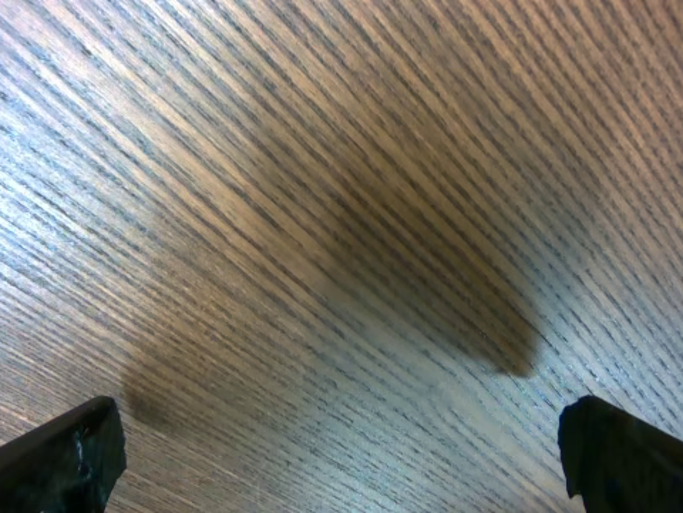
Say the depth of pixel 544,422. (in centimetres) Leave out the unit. 11.0
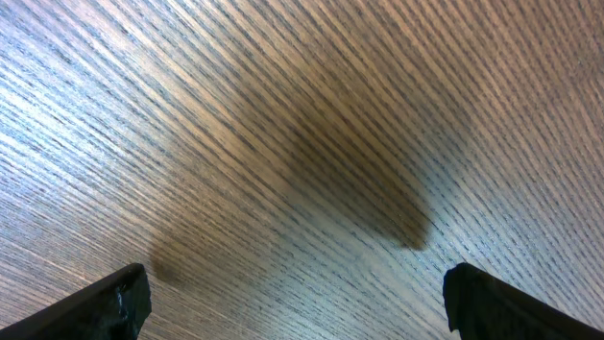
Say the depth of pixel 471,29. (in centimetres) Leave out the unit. 7.8
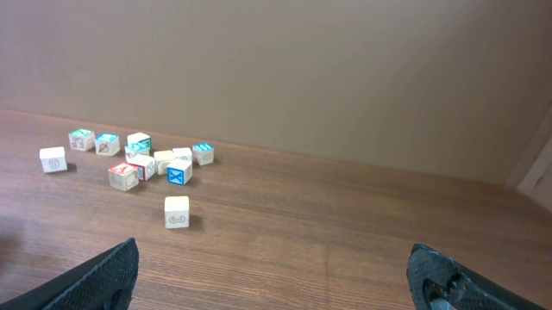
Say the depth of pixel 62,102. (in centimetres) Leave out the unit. 63.1
